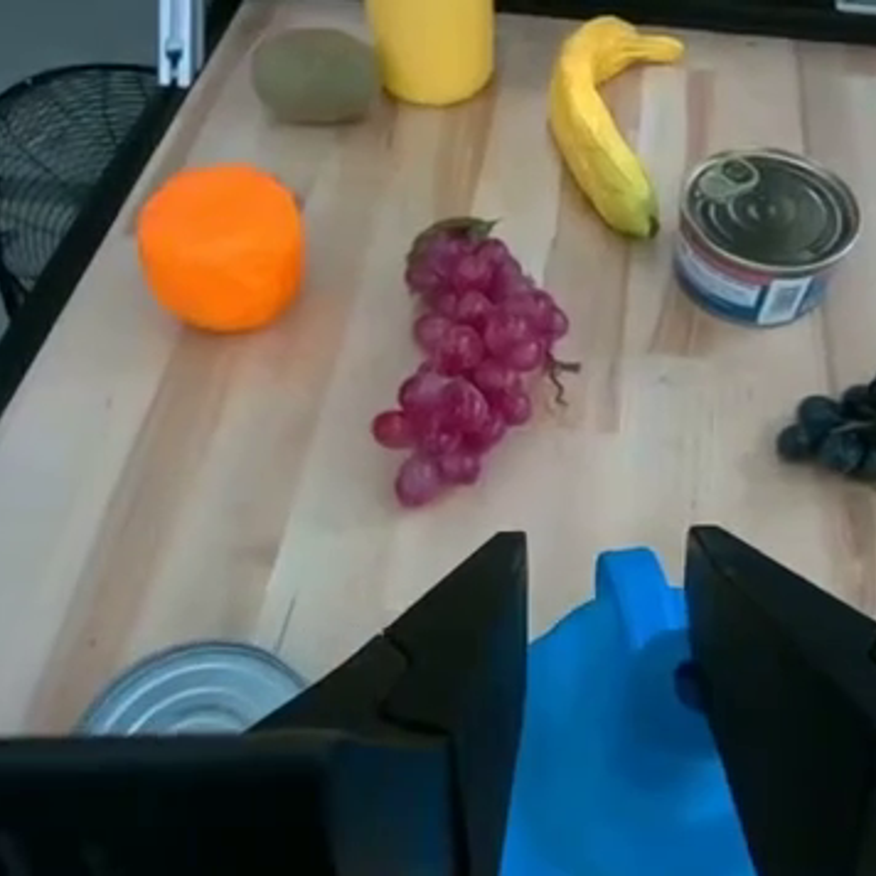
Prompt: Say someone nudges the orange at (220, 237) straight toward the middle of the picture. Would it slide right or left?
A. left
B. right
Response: B. right

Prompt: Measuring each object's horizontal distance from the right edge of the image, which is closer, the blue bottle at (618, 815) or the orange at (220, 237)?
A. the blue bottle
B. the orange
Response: A. the blue bottle

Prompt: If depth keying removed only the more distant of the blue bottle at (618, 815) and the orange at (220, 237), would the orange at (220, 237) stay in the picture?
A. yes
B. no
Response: B. no

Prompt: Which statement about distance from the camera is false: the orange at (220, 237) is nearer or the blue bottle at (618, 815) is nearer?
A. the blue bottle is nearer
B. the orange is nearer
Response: B. the orange is nearer

